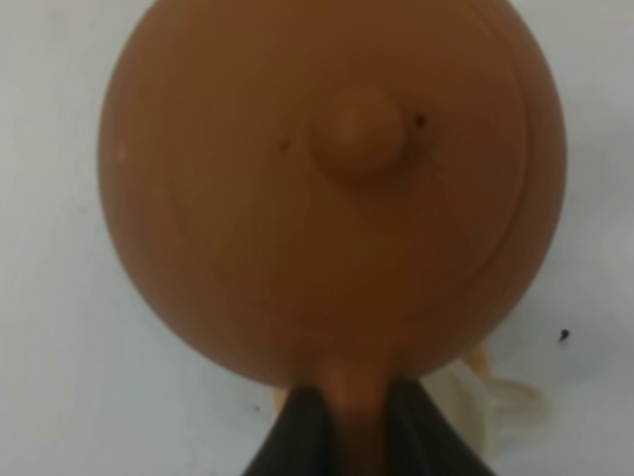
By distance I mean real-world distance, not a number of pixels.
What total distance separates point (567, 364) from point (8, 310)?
0.20 m

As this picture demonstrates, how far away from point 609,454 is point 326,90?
185 mm

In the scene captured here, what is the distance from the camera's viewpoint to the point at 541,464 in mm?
246

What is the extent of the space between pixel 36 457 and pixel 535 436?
0.577 ft

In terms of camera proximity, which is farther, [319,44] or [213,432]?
[213,432]

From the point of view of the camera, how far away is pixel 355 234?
0.447ft

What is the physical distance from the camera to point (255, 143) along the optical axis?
13.5cm

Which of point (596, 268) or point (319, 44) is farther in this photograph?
point (596, 268)

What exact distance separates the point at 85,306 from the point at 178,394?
0.04 metres

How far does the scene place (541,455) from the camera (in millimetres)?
246

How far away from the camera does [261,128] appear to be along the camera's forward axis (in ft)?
0.44

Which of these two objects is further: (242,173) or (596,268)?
(596,268)

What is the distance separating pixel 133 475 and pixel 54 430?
3.1 centimetres

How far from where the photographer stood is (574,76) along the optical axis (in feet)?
0.83

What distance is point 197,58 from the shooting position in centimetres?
13.7

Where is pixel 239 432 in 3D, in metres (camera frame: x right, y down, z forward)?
(-0.028, 0.070, 0.246)

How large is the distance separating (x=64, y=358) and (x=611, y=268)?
0.652ft

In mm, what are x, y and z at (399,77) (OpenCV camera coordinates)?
(17, -33, 139)

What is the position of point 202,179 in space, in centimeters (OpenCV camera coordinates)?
(-2.3, -1.2, 13.5)

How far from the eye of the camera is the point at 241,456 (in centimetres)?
24.6

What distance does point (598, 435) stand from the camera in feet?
0.81
